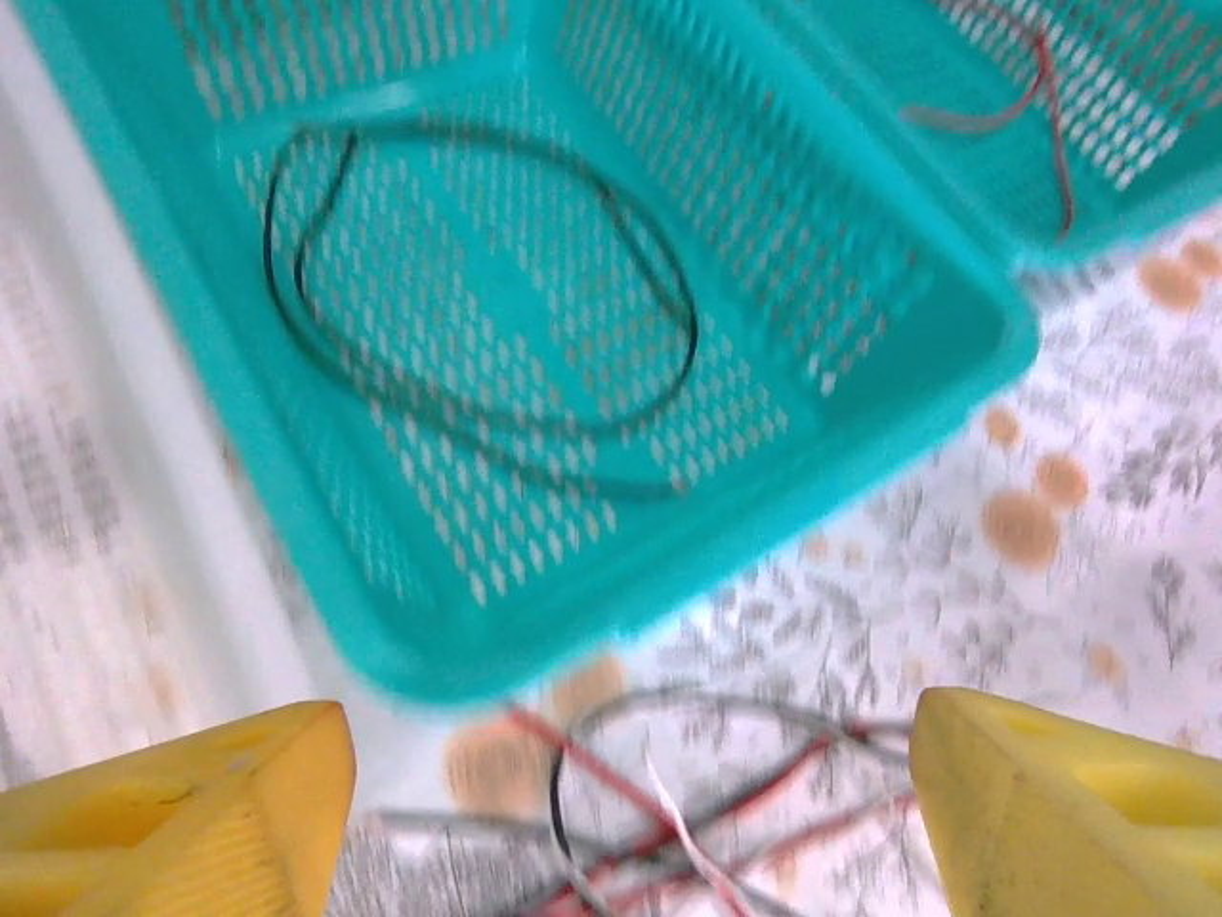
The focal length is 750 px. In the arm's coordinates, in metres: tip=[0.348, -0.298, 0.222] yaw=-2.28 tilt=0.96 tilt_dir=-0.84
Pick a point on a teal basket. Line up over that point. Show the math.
Teal basket: at (472, 268)
Going straight down, the gripper lands at: (532, 813)
Offset right in the picture ≈ -0.041 m
Offset up in the picture ≈ 0.238 m
Picture right, in the arm's axes = (cos(yaw), sin(yaw)) = (cos(-2.28), sin(-2.28)) = (-0.651, -0.759)
Picture up, in the arm's axes = (-sin(yaw), cos(yaw)) = (0.759, -0.651)
Move = offset right · picture right + offset up · picture up = -0.041 · (-0.651, -0.759) + 0.238 · (0.759, -0.651) = (0.207, -0.124) m
New position = tip + move = (0.348, -0.298) + (0.207, -0.124) = (0.555, -0.422) m
Length of the move = √(0.207² + (-0.124)²) = 0.241 m
Already lined up (within 0.02 m)? 0.241 ≥ 0.02, so no
